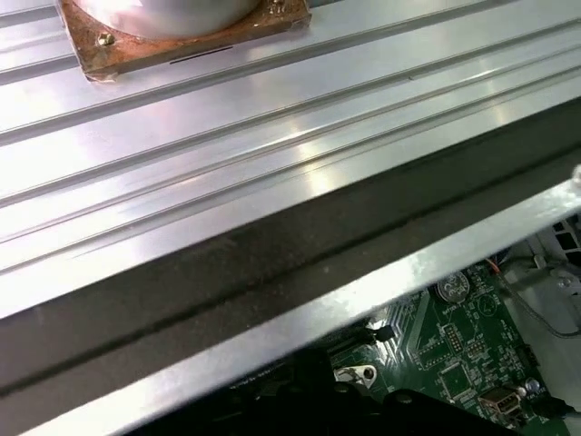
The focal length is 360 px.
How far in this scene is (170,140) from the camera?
0.754 feet

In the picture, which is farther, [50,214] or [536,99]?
[536,99]

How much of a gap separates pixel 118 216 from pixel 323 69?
0.565ft

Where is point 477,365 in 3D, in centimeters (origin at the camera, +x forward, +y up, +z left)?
(20.5, -8.3, -10.7)

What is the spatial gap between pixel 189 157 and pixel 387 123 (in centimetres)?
14.1

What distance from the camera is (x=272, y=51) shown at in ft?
0.835

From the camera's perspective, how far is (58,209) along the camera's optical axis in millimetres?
211

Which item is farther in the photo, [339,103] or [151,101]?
[339,103]

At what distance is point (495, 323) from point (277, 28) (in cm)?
24.2

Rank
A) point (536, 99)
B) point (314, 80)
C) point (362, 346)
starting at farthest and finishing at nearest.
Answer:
point (536, 99) > point (314, 80) > point (362, 346)

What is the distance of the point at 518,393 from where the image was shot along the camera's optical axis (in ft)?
0.641

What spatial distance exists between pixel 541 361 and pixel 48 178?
32.6 centimetres

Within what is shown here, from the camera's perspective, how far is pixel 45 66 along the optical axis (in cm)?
22.7

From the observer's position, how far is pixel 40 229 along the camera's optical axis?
208mm

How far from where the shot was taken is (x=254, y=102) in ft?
0.803

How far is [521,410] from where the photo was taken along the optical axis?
19.9 centimetres

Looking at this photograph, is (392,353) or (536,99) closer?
(392,353)

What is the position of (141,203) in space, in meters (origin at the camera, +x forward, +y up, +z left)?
(0.220, 0.012, 0.092)

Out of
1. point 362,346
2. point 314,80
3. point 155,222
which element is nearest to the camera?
point 362,346

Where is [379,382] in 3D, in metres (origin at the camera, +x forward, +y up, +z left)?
(0.194, -0.087, -0.048)

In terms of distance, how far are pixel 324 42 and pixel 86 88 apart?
0.166 metres

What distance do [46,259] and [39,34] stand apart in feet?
0.486

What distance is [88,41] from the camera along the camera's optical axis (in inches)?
8.86
